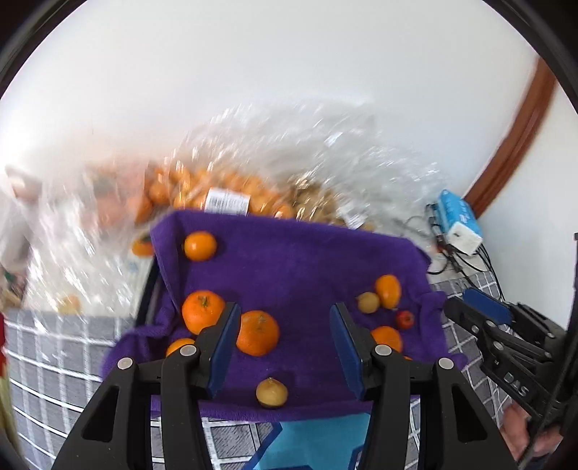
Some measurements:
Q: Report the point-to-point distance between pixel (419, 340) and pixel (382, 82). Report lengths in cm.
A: 37.0
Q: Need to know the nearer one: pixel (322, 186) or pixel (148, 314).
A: pixel (148, 314)
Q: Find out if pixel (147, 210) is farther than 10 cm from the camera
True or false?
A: true
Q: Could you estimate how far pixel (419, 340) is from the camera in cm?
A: 22.8
